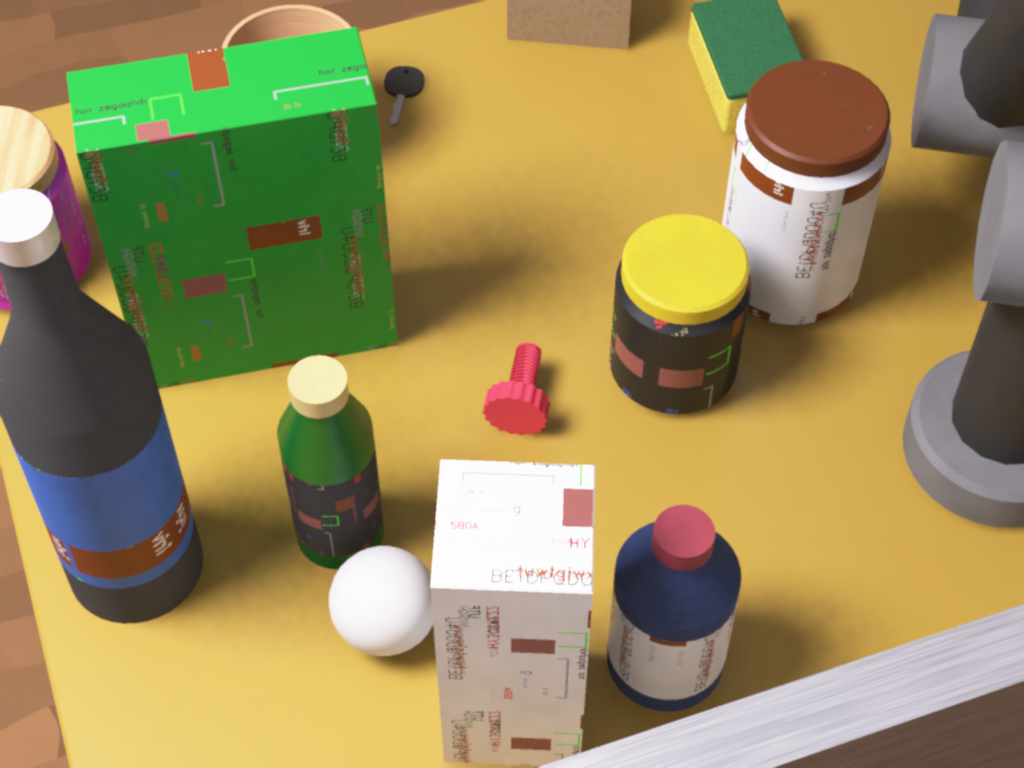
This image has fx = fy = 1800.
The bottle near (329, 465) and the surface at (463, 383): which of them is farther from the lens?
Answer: surface at (463, 383)
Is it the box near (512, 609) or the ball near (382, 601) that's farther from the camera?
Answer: ball
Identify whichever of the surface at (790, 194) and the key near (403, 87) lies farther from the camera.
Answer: key near (403, 87)
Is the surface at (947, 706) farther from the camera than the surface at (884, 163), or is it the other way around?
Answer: surface at (884, 163)
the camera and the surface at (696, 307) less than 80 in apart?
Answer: Yes.
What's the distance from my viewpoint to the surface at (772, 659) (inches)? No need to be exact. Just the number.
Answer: 39
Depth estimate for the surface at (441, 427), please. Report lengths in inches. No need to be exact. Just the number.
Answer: 42
